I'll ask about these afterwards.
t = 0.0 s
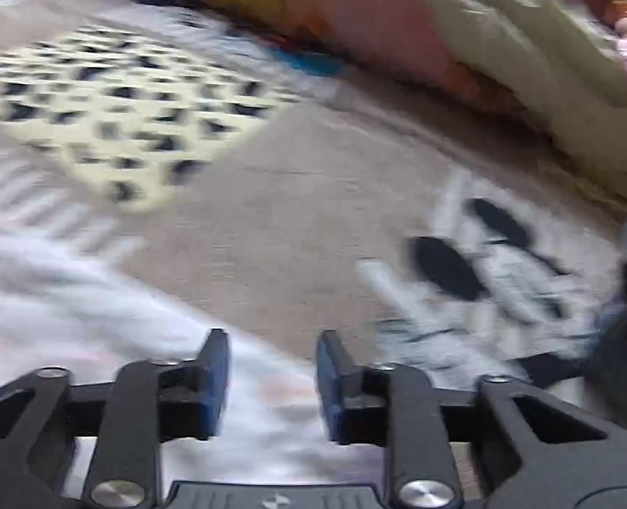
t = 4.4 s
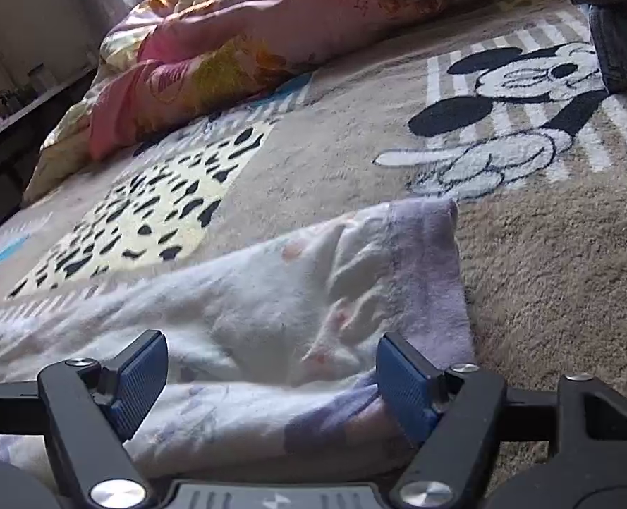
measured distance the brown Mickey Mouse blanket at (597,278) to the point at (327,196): 20.2 cm.
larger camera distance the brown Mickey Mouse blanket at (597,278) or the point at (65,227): The point at (65,227).
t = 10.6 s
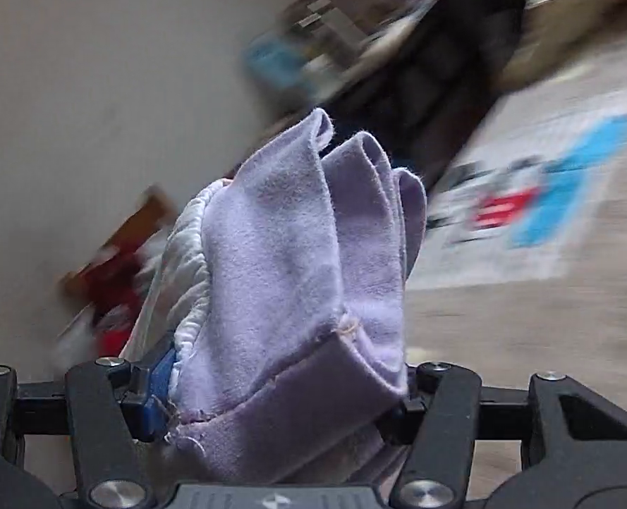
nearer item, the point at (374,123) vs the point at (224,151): The point at (374,123).
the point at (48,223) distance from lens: 145.6 cm.
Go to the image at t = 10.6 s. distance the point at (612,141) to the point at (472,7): 163.7 cm.
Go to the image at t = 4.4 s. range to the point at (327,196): 34.6 cm.
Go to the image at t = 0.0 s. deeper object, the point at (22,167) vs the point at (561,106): The point at (561,106).
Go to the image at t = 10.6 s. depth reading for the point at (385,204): 13.7 cm.
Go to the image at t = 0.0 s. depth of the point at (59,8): 60.9 cm.
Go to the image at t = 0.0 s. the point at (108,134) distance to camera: 38.9 cm.
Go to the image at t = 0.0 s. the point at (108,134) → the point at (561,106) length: 48.0 cm.
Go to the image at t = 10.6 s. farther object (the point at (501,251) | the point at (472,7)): The point at (472,7).
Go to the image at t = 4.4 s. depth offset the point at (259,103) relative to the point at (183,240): 26.1 cm.
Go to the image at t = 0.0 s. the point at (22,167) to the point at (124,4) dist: 44.7 cm.
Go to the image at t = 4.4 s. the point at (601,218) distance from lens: 20.0 cm.
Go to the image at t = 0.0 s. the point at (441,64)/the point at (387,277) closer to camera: The point at (387,277).
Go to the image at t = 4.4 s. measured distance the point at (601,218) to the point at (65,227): 65.0 cm.
